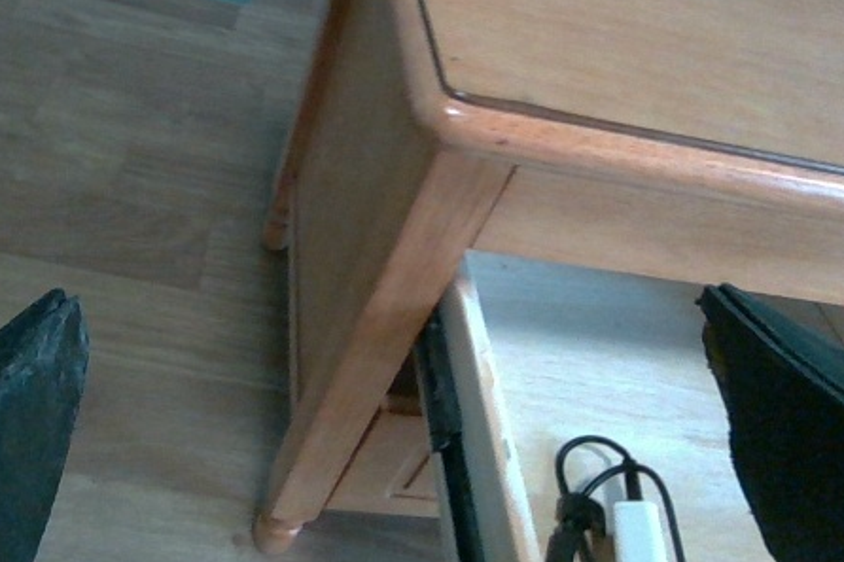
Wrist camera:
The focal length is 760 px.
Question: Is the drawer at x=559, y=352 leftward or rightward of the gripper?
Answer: right

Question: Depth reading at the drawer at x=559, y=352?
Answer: approx. 0.494m

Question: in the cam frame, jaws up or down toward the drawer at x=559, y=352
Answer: down

